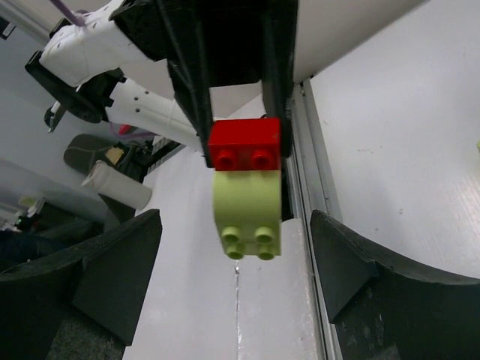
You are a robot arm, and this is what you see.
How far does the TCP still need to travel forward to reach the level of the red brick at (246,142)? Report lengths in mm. 15 millimeters
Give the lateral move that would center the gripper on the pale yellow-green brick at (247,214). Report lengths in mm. right 6 millimeters
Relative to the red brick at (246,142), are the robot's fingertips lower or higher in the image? lower
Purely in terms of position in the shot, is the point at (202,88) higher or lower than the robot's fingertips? higher
